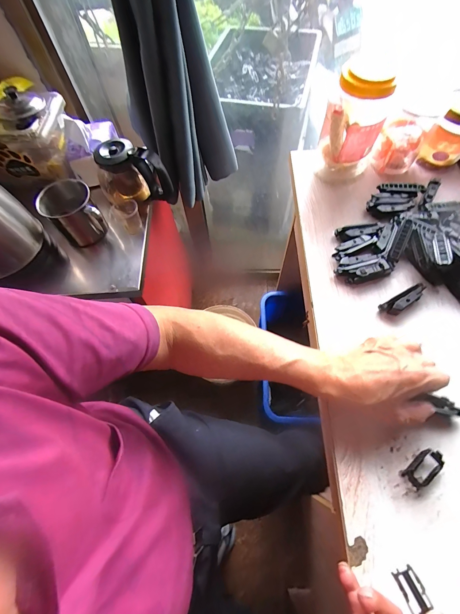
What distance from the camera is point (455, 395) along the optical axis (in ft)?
1.175

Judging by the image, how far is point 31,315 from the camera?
229mm

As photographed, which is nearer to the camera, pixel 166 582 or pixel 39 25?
pixel 166 582

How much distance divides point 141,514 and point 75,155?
0.693 m

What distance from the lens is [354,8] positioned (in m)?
1.486

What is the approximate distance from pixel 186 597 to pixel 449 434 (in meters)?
0.369

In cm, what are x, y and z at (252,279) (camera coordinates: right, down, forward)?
(10.7, -13.6, 134.3)

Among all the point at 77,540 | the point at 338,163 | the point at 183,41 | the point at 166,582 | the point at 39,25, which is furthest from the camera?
the point at 39,25

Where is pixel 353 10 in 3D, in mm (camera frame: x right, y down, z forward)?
(680, -1624, 1516)

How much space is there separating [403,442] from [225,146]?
0.634 metres

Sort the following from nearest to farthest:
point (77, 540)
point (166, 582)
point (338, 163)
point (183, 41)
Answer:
point (77, 540) < point (166, 582) < point (183, 41) < point (338, 163)

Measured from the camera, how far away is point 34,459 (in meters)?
0.192

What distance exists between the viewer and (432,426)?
35.0 cm

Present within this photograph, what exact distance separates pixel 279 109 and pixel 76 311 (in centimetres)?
94.9

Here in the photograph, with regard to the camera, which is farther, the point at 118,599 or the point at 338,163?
the point at 338,163

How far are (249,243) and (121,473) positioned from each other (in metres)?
1.345

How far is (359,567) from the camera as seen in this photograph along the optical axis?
292mm

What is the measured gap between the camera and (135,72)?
505 millimetres

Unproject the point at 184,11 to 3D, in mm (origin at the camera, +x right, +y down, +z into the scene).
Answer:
(-62, -402, 376)

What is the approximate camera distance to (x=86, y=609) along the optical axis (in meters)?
0.195

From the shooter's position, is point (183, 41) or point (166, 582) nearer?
point (166, 582)

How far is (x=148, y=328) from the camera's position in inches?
12.37

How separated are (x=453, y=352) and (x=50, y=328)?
498 millimetres
